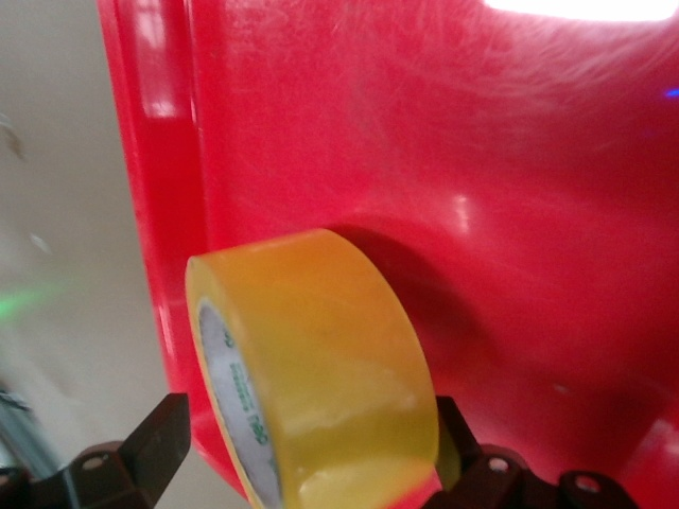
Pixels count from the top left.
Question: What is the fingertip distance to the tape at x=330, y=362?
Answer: 61 millimeters

